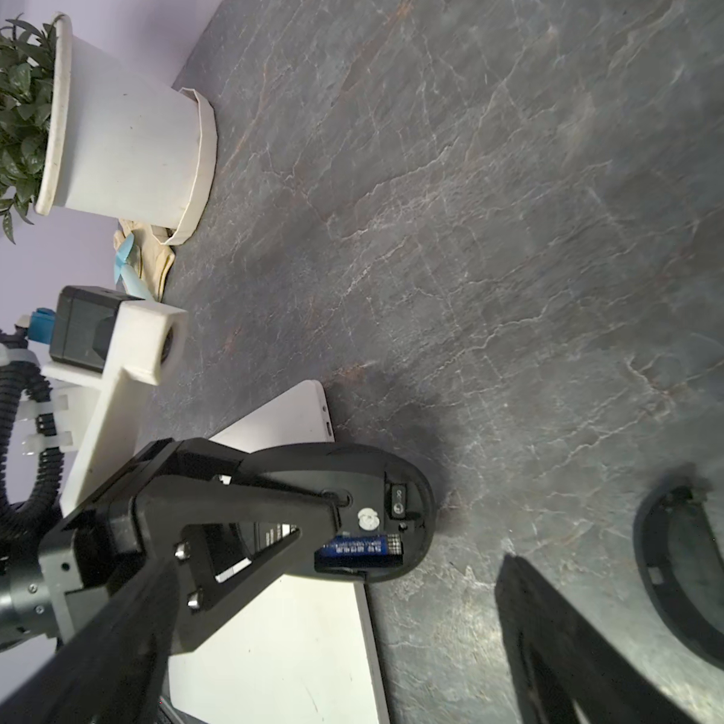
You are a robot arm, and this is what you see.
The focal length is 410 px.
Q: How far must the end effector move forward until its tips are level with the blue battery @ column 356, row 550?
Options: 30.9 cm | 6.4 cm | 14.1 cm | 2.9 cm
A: 6.4 cm
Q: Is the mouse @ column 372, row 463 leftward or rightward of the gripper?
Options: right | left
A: right
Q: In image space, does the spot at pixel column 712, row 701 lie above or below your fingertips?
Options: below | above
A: below
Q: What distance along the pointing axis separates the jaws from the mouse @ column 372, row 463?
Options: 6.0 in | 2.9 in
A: 2.9 in
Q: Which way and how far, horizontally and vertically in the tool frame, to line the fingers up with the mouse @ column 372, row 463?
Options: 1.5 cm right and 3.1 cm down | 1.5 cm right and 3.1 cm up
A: 1.5 cm right and 3.1 cm down
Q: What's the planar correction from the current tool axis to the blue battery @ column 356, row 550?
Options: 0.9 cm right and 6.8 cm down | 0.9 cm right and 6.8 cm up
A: 0.9 cm right and 6.8 cm down
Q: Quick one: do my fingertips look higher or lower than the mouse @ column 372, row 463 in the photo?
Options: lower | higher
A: lower
